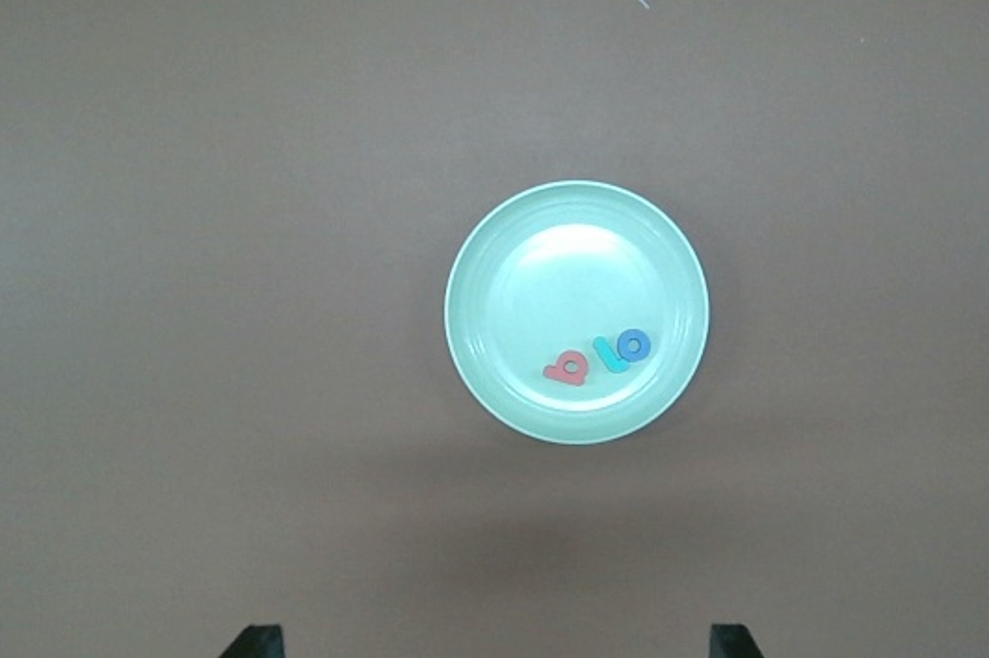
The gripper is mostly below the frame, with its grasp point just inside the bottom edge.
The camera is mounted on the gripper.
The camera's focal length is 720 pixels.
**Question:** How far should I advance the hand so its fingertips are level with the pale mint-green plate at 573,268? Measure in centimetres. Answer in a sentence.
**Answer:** To be level with the pale mint-green plate at 573,268, the gripper must still advance 40.1 centimetres.

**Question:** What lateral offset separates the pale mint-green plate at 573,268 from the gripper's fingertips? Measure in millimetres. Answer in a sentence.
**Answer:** Lining my fingers up with the pale mint-green plate at 573,268 takes a sideways move of 32 millimetres right.

